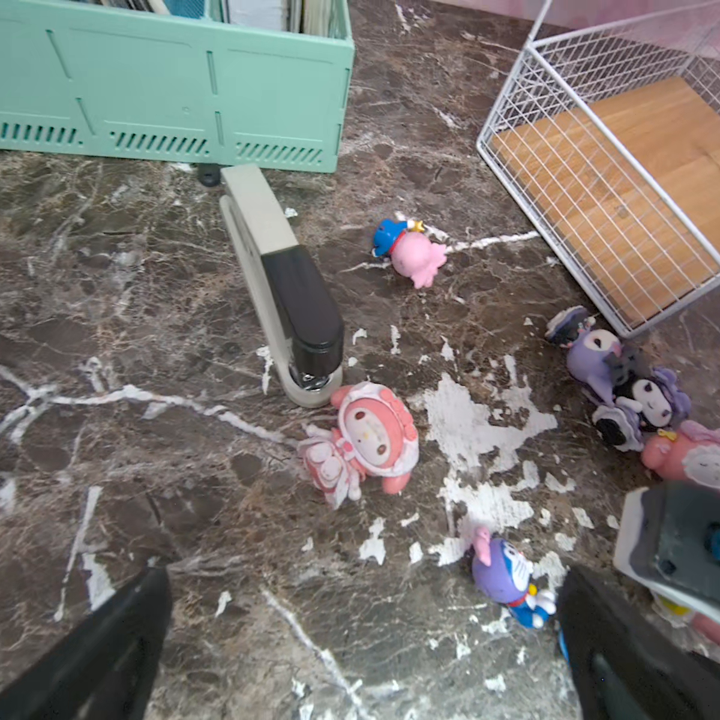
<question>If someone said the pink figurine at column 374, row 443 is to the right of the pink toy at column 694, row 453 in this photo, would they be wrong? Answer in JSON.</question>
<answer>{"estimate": "yes"}</answer>
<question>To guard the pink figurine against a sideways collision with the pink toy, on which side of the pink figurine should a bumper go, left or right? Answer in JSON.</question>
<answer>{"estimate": "right"}</answer>
